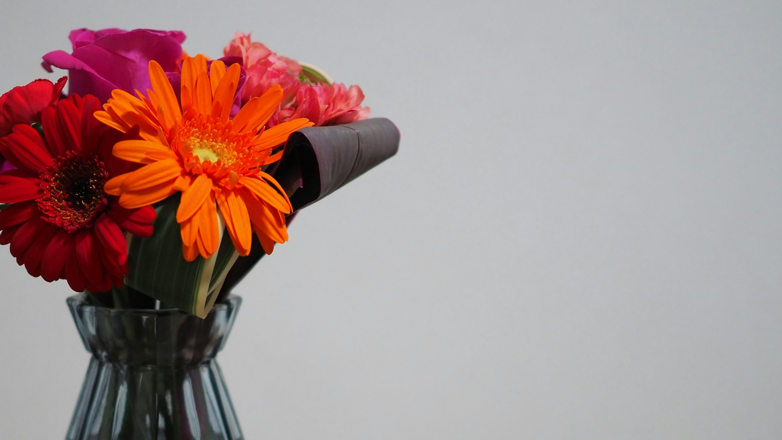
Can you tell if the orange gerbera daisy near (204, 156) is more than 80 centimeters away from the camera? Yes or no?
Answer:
No.
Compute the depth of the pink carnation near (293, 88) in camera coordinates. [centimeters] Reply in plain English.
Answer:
The pink carnation near (293, 88) lies at roughly 63.0 centimeters from the camera.
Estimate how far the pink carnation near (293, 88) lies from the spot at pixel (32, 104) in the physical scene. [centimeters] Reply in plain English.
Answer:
The spot at pixel (32, 104) and the pink carnation near (293, 88) are 12.1 centimeters apart.
